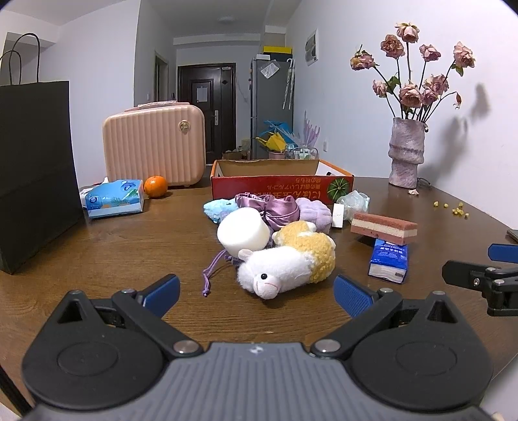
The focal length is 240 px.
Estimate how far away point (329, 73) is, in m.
1.718
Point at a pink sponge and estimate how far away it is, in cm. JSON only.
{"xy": [383, 228], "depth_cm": 33.1}
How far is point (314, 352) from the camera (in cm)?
5.8
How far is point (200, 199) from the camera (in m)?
0.577
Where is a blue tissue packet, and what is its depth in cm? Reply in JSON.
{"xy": [113, 197], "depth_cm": 45.7}
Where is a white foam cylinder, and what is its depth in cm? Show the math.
Location: (242, 233)
Edge pixels: (223, 246), (263, 220)
Size in the image = √((263 − 223)² + (246 − 220)²) = 48 px
True size ≈ 5.6 cm
Depth = focal length × true size ÷ size in the image = 240 × 5.6 ÷ 48 = 28.0 cm
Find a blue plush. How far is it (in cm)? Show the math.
Location: (216, 209)
Edge pixels: (207, 217), (229, 199)
Size in the image = √((229 − 207)² + (217 − 199)²) = 28 px
True size ≈ 5.2 cm
Depth = focal length × true size ÷ size in the image = 240 × 5.2 ÷ 28 = 44.6 cm
